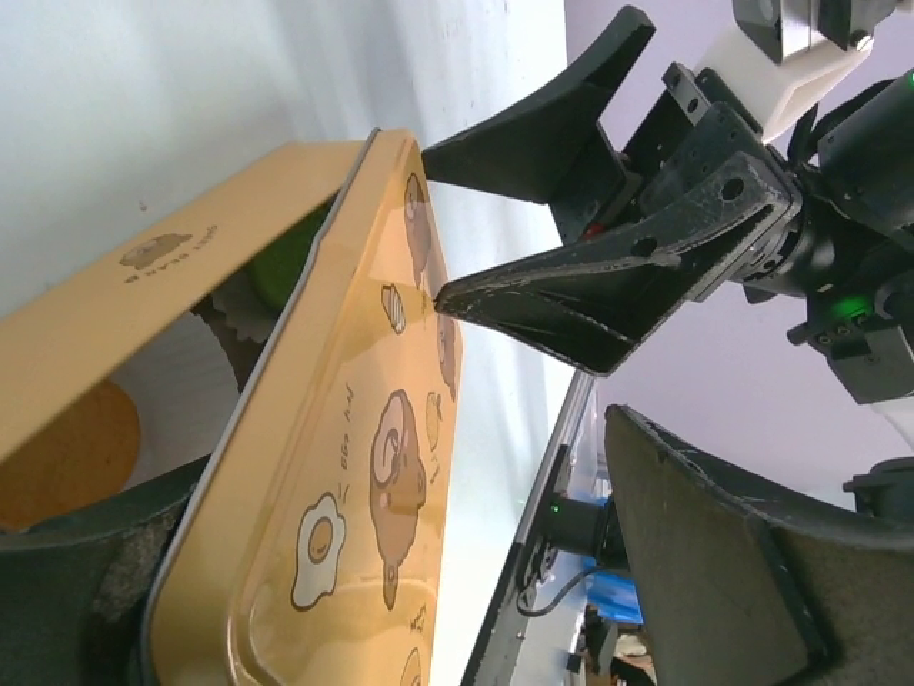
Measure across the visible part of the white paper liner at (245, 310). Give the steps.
Actual size ≈ 1.4 cm
Opposite edges: (227, 325), (259, 300)
Size in the image = sqrt((259 - 227)^2 + (325 - 300)^2) = 41 px
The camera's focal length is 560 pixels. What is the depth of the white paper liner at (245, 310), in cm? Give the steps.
Distance from the camera = focal length * actual size / size in the image = 560 * 1.4 / 41 = 19.1 cm
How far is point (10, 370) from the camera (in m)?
0.106
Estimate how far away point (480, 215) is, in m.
0.402
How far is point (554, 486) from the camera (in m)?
0.678
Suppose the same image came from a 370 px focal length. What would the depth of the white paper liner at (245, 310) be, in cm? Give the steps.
Distance from the camera = focal length * actual size / size in the image = 370 * 1.4 / 41 = 12.6 cm
